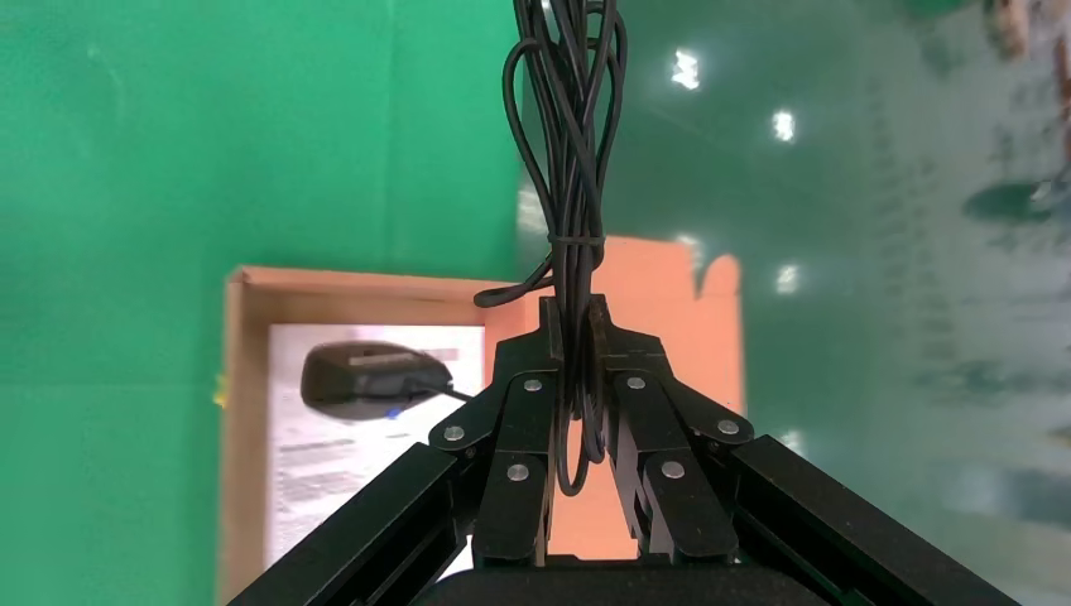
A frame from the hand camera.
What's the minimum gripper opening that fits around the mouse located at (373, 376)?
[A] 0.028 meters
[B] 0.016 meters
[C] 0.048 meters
[C] 0.048 meters
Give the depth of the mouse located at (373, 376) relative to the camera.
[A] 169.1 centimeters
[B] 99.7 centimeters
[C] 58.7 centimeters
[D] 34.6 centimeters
[D] 34.6 centimeters
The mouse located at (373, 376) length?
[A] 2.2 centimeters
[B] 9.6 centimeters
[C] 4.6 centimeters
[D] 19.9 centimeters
[B] 9.6 centimeters
